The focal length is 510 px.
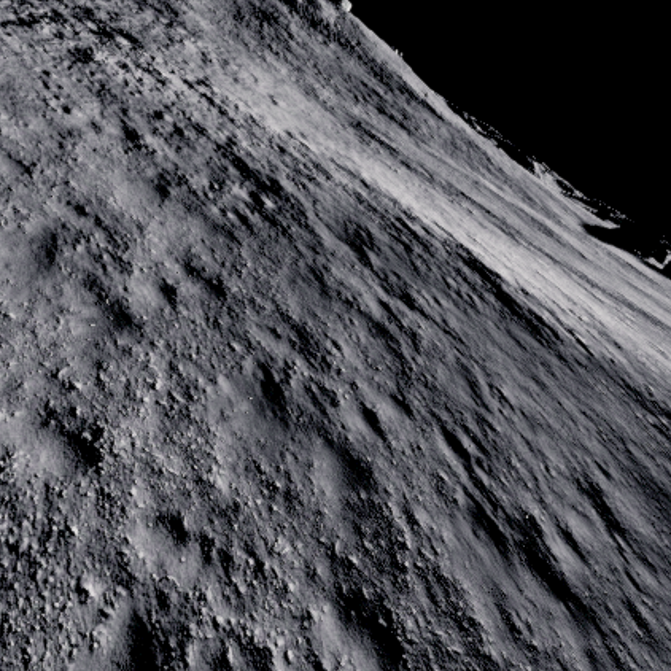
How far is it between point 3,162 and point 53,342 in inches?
169

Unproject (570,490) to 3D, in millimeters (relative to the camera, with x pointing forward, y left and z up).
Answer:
(11016, -4599, -2968)

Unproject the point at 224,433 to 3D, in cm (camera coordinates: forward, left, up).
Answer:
(710, 153, -129)

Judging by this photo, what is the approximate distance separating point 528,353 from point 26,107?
1441 centimetres

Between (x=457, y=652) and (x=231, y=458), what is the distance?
3.62 m

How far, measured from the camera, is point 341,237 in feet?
47.7

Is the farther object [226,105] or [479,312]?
[226,105]

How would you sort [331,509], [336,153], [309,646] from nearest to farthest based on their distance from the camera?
[309,646]
[331,509]
[336,153]

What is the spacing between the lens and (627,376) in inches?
724

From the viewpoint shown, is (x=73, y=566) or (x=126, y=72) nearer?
(x=73, y=566)

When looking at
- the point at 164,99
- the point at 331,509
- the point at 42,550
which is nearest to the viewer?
the point at 42,550

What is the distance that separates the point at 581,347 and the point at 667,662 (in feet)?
35.7

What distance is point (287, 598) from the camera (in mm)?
6100

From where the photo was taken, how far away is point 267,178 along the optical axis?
15109 mm

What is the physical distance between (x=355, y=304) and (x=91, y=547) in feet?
25.2

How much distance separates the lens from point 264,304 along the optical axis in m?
9.74

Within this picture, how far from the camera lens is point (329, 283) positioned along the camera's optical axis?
11815 millimetres

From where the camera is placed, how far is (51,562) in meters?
4.89

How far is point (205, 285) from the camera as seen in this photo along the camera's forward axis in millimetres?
9137

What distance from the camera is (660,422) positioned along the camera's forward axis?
16.6m

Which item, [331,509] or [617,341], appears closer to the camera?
[331,509]

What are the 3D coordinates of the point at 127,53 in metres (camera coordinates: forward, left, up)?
(19.00, 8.54, 11.62)

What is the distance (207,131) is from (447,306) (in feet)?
30.7
